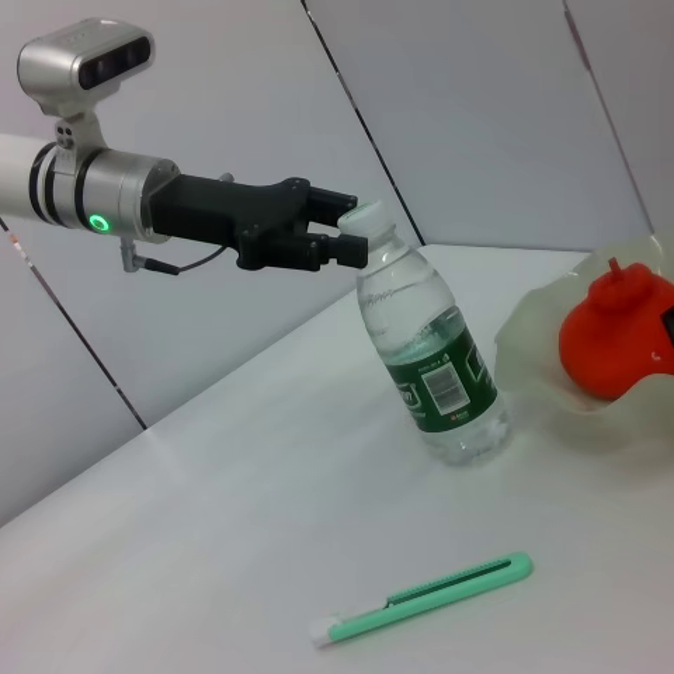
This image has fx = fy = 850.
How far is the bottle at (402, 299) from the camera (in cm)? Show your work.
True size ≈ 18.2 cm
Edge pixels: (357, 209), (482, 459)
Size in pixels = sqrt((482 - 357)^2 + (459 - 209)^2) = 280 px
Distance from the camera = focal length * true size / size in pixels = 850 * 18.2 / 280 = 55.2 cm
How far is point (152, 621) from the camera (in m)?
0.59
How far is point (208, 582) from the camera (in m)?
0.60
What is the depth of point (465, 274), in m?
0.90
